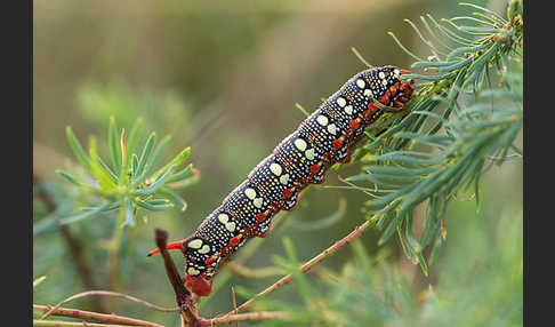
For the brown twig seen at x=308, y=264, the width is 2 mm.
